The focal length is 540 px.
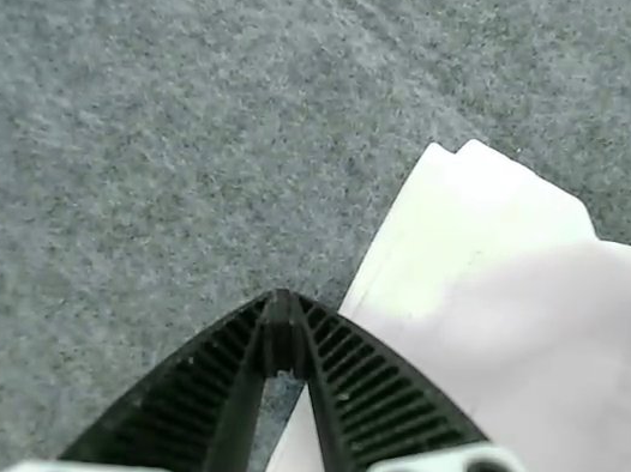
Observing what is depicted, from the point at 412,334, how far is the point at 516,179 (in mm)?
52

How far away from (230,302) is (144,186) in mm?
39

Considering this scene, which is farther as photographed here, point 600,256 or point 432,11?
point 432,11

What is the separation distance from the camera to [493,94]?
0.152 m

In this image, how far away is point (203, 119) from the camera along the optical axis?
0.150m

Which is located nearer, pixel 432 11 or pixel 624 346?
pixel 624 346

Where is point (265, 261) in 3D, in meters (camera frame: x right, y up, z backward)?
(-0.013, -0.007, -0.146)

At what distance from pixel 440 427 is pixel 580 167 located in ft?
0.319

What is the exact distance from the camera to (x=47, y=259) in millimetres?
145

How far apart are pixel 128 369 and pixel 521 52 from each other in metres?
0.137

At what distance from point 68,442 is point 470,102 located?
138mm

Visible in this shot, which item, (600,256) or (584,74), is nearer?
(600,256)

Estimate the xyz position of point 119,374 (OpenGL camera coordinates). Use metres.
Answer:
(-0.050, -0.036, -0.142)

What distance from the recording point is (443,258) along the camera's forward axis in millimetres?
136

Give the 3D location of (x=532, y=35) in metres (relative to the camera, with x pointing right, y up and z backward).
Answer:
(0.061, 0.057, -0.154)

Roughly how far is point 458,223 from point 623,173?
50mm

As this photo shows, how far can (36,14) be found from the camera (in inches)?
5.97

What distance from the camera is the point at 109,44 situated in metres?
0.151

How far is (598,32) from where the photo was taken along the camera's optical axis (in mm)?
155

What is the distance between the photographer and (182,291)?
0.474 ft

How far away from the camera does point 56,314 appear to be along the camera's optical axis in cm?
14.3
